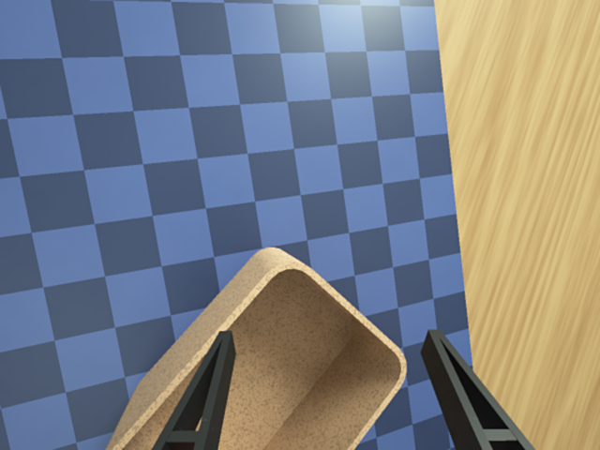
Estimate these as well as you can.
Prompt: distance camera the bin at pixel (278, 367)
A: 28.1 centimeters B: 17.2 centimeters
Response: B

Prompt: Which of point (527, 237) and point (376, 206) is at the front, depth-wise?
A: point (527, 237) B: point (376, 206)
Response: B

Prompt: Give the depth of point (202, 14) relative to the camera.
A: 32.5 centimeters B: 15.8 centimeters
Response: B

Prompt: In the actual world, point (376, 206) is how far from the bin at pixel (278, 367)?
A: 5.4 centimeters B: 47.0 centimeters C: 22.8 centimeters D: 11.1 centimeters
Response: D

Prompt: Let me know the depth of point (217, 253).
A: 16.4 centimeters B: 9.2 centimeters
Response: A

Prompt: How far away does point (512, 12) sit from the point where this was shot?
A: 20.7 centimeters B: 11.2 centimeters C: 38.3 centimeters D: 6.1 centimeters
Response: A

